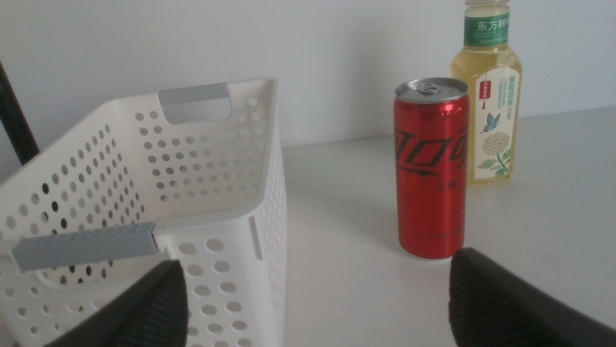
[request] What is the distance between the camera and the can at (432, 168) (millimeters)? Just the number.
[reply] 323
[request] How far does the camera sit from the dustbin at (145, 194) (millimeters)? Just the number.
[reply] 491
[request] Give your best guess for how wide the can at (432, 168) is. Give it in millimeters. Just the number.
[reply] 52
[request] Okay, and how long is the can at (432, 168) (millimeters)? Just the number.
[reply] 150
